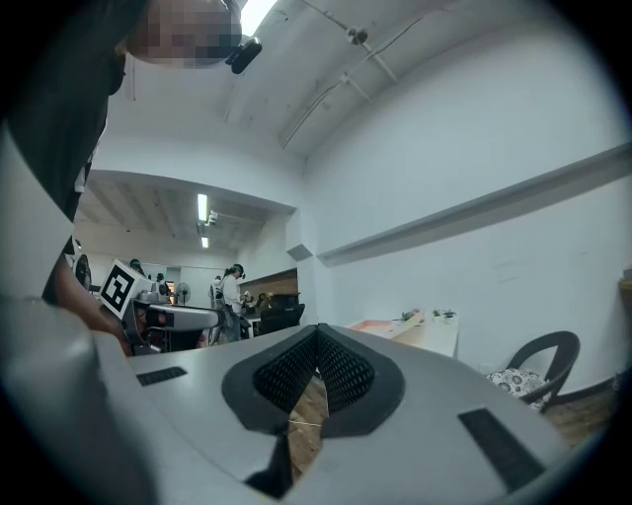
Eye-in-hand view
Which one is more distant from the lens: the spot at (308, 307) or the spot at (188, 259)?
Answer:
the spot at (188, 259)
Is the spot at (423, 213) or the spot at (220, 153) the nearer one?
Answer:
the spot at (423, 213)
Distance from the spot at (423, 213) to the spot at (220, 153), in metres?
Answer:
roughly 2.17 metres
